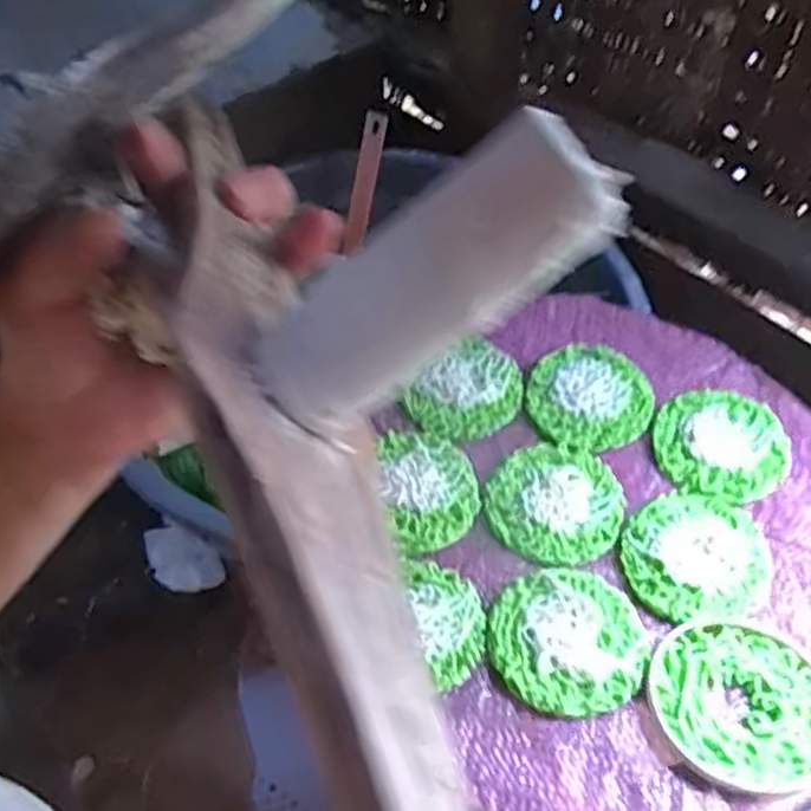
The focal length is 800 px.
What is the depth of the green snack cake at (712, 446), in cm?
49.4
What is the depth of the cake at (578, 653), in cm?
41.8
